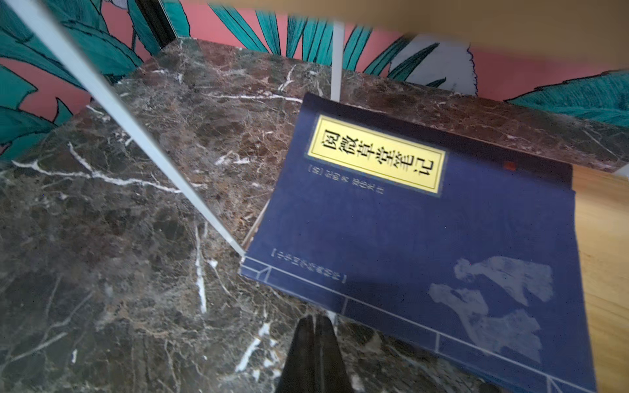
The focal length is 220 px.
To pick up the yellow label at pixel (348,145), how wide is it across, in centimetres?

3.1 centimetres

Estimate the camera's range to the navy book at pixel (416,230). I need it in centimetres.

14.0 centimetres

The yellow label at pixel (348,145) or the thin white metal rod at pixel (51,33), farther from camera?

the yellow label

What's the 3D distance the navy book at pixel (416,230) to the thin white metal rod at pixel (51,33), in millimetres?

162 millimetres

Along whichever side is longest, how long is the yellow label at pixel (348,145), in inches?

3.6 inches

